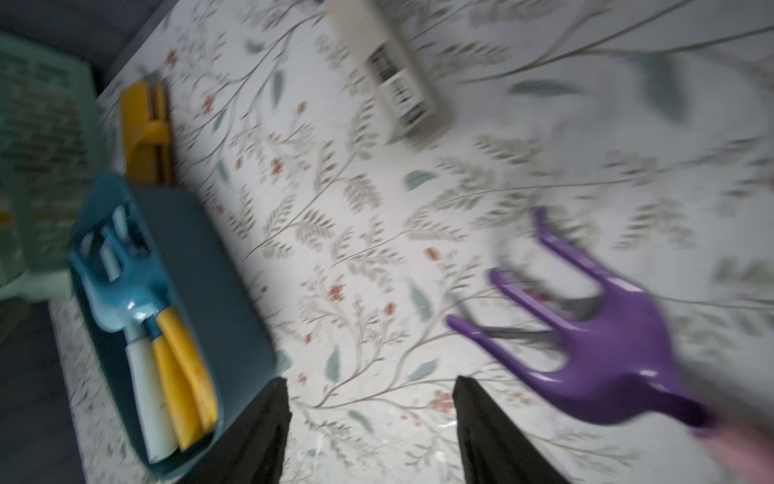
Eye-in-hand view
<question>how far left right up down to get on the yellow handle seen at <181, 404>
[cm] Round it.</question>
<answer>left by 18 cm / down by 15 cm</answer>
<question>Determine the axial distance between the fingertips and the yellow handle seen at <181, 404>. [cm] Round it.</question>
<answer>9 cm</answer>
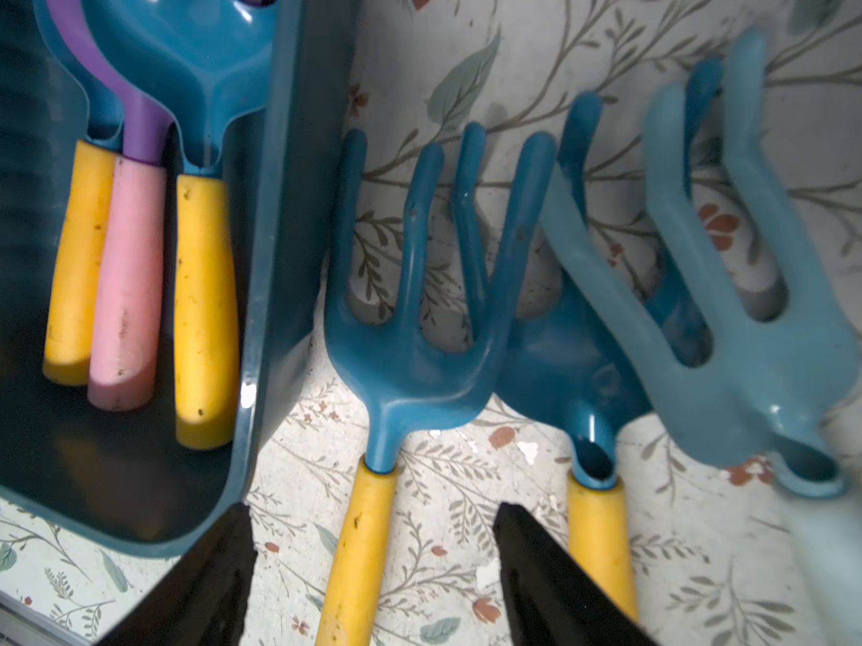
<question>how far left right up down to get on the yellow handle seen at <357, 570>
[cm] Round it.</question>
<answer>left by 1 cm / down by 7 cm</answer>
<question>Determine the axial distance between the fingertips and the yellow handle seen at <357, 570>. [cm] Round it.</question>
<answer>3 cm</answer>
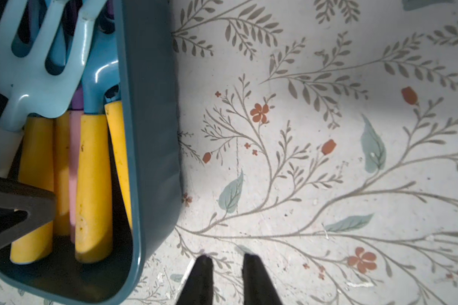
<question>Determine the axial distance between the fingertips and the yellow handle seen at <95, 223>. [cm] Round it.</question>
<answer>7 cm</answer>
